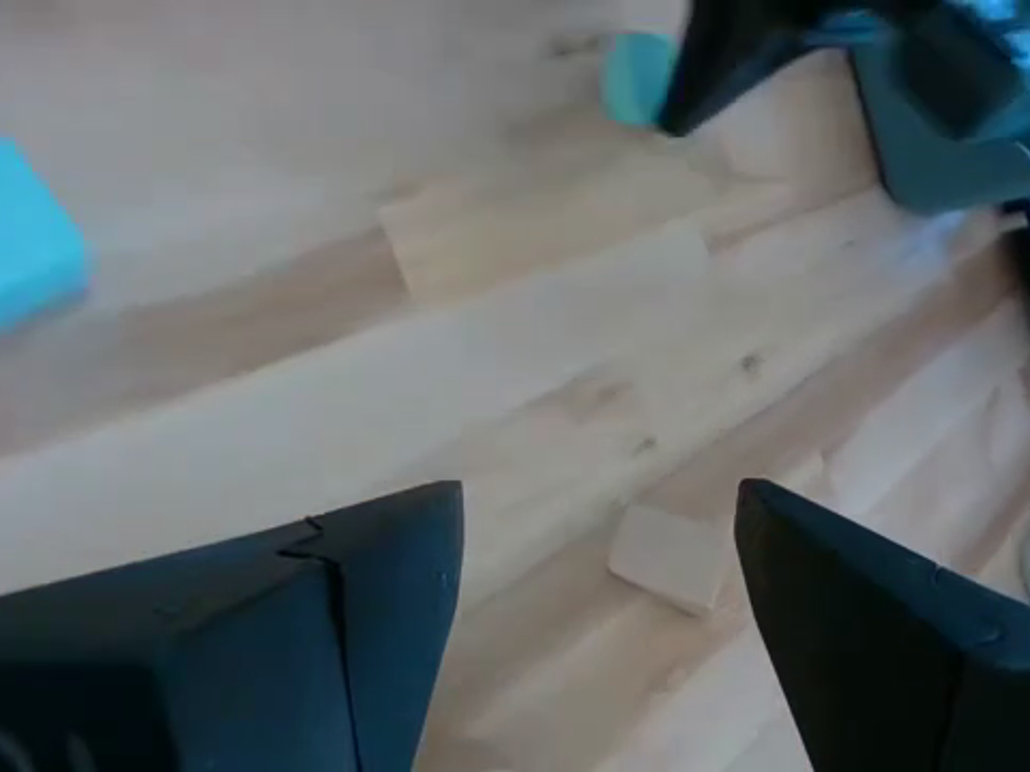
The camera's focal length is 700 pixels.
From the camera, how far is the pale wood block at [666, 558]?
Roughly 10.3 inches.

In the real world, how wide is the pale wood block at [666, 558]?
Roughly 1.2 inches.

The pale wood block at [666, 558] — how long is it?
Roughly 1.6 inches.

